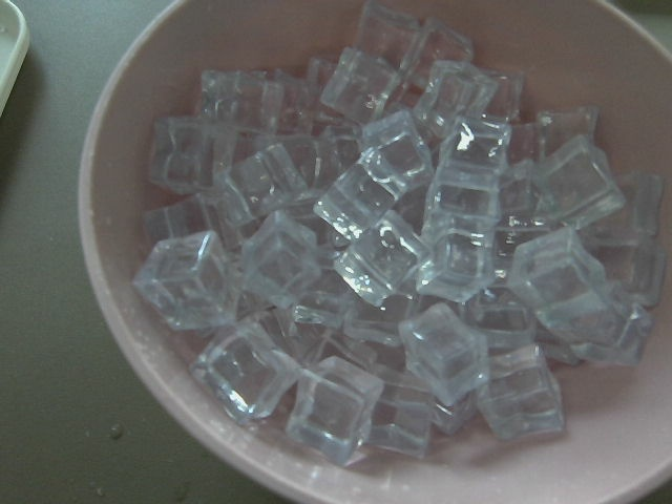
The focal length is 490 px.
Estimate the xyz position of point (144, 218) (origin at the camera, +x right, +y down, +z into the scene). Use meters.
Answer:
(-0.064, -0.012, 0.163)

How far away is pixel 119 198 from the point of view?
0.487ft

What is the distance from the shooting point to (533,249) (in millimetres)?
176

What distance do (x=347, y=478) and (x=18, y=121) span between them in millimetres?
245

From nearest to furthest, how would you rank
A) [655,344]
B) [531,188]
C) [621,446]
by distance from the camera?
[621,446], [655,344], [531,188]

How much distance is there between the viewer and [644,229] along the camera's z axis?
18.3 cm

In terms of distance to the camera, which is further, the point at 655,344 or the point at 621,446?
the point at 655,344

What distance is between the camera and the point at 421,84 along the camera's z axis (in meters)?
0.208

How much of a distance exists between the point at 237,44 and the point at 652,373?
0.616 ft

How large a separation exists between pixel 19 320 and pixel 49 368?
0.088 ft

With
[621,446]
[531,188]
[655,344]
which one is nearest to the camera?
[621,446]

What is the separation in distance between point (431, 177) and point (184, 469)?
0.152m

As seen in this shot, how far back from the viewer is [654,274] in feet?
0.582

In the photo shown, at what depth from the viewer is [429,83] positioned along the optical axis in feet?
0.666

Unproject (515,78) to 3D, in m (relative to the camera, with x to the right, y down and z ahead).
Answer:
(0.076, -0.075, 0.207)

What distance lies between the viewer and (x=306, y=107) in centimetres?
20.2

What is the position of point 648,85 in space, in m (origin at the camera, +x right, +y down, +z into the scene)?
(0.122, -0.066, 0.190)

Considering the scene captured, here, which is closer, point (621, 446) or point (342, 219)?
point (621, 446)

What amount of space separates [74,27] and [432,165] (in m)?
0.232

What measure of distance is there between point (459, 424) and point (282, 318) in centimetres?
7.2

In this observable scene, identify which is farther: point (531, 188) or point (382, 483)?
point (531, 188)

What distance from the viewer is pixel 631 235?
18.3 cm

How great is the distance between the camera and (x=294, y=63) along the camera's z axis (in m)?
0.204
